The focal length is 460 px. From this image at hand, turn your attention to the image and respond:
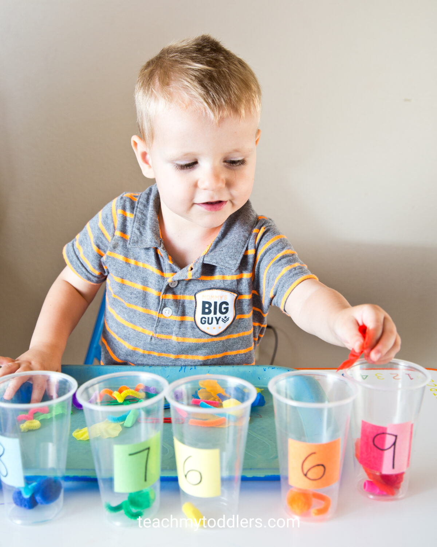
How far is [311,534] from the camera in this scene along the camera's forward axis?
0.44 metres

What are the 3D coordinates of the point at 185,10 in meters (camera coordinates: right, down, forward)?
(-0.09, -0.69, 1.22)

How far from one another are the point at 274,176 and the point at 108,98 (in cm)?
50

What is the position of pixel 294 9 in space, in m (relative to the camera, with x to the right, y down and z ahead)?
(0.20, -0.68, 1.20)

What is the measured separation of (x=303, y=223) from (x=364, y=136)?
29 cm

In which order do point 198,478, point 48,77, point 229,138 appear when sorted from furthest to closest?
point 48,77 > point 229,138 > point 198,478

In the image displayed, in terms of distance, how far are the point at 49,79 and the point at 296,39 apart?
66 cm

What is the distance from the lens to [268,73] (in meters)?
1.25

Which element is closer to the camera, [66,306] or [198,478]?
[198,478]

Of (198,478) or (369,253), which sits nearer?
(198,478)

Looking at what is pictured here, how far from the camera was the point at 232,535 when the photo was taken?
0.44 metres

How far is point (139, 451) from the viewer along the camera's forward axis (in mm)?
441

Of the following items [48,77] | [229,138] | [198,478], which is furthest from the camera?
[48,77]

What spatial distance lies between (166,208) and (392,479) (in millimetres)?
596

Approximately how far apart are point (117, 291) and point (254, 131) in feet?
1.30

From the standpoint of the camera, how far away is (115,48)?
1.23 metres

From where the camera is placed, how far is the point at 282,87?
125cm

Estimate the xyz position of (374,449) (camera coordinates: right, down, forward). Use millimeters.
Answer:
(161, 182, 478)

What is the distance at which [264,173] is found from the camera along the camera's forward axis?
1326 millimetres

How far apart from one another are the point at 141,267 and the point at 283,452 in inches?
19.0

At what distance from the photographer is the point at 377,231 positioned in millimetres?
1338

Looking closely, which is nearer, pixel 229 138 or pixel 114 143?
pixel 229 138

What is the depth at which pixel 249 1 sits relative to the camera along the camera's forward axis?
3.95 feet
